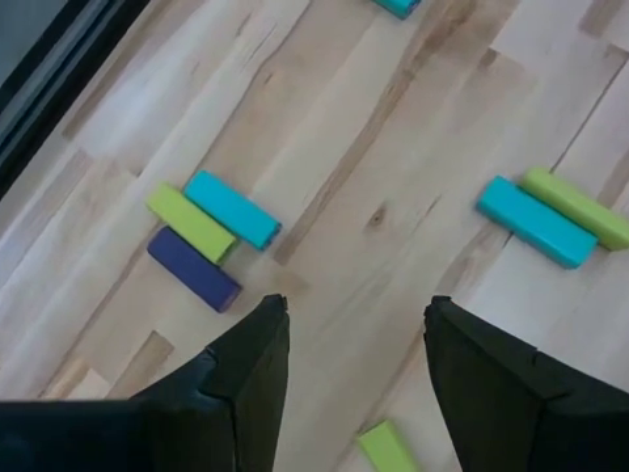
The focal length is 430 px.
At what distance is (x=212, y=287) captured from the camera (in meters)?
0.305

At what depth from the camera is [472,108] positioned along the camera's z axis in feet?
1.020

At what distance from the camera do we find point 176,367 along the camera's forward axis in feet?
1.031

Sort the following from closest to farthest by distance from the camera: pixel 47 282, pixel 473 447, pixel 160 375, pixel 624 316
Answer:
pixel 473 447 < pixel 624 316 < pixel 160 375 < pixel 47 282

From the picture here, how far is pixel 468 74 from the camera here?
12.44 inches

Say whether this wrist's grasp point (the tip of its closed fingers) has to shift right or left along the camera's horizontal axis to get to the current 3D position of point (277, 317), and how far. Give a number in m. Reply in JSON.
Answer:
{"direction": "left", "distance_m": 0.019}

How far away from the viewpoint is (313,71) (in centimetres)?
33.8

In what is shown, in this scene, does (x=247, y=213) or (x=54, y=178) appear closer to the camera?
(x=247, y=213)

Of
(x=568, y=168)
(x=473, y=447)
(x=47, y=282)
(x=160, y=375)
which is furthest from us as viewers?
(x=47, y=282)

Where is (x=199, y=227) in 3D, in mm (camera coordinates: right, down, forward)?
(-85, -6, 315)

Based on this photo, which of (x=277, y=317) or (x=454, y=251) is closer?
(x=277, y=317)

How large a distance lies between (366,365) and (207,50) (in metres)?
0.283

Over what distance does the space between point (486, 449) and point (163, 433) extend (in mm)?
60

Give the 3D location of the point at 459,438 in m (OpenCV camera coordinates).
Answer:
(0.029, 0.041, 0.084)

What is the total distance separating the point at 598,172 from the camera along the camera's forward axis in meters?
0.288

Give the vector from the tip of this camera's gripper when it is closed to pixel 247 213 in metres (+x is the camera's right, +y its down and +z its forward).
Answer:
(-0.061, -0.037, 0.202)

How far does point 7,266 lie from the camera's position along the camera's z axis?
354mm

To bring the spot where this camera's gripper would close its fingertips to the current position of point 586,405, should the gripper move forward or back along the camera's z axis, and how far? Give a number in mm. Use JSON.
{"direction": "back", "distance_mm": 54}

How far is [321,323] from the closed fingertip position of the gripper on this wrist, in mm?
197

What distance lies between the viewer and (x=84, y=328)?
0.332 meters

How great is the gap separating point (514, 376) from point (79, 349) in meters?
0.347

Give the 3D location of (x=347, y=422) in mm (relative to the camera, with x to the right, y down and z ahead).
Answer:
(23, 127, 287)

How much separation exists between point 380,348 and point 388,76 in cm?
20.3

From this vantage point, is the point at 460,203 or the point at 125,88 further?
the point at 125,88

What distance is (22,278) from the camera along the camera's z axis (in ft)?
1.145

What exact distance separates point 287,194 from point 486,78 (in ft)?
0.564

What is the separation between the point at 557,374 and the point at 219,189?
0.281 metres
